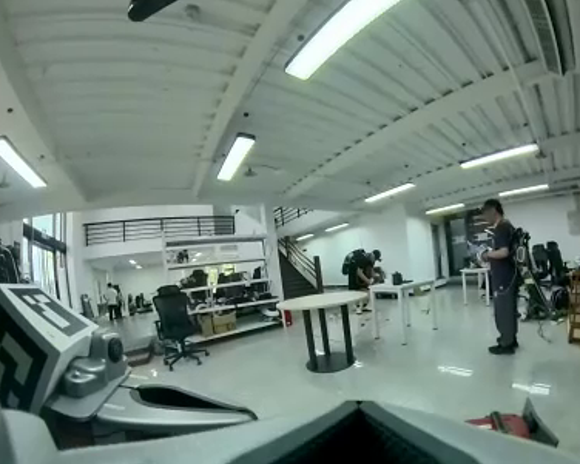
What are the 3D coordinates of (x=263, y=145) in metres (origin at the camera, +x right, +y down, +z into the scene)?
(-0.405, -1.216, 3.423)

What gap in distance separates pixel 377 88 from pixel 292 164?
6.500 ft

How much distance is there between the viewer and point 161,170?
3.687m

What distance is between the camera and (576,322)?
112.2cm

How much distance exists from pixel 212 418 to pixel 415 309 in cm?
500.5

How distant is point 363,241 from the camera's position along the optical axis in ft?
17.107

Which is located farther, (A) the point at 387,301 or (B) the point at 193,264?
(A) the point at 387,301

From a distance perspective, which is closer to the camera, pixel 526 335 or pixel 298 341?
pixel 526 335

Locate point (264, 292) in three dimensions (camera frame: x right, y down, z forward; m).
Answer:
(-0.551, 1.208, 4.795)

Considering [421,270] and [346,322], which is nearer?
[346,322]

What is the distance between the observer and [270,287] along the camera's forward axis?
4813 mm

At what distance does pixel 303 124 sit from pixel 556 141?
13.028 ft

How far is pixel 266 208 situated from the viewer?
5161 millimetres

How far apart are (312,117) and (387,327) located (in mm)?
3194

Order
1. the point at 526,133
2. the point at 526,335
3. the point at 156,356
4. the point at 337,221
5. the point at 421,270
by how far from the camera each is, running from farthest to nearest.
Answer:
1. the point at 337,221
2. the point at 421,270
3. the point at 156,356
4. the point at 526,133
5. the point at 526,335

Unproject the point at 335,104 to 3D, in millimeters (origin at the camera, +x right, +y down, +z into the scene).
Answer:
(444, -1483, 2598)

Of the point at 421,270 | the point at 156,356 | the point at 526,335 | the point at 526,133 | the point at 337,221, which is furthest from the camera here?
the point at 337,221

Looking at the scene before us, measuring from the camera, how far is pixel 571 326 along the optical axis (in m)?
1.134

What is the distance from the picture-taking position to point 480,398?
979 mm

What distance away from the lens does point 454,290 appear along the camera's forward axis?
4.734 metres

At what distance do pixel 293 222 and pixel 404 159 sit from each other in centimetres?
288.1

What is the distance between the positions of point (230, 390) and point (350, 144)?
3.518 meters

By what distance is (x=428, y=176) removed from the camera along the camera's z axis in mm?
4395
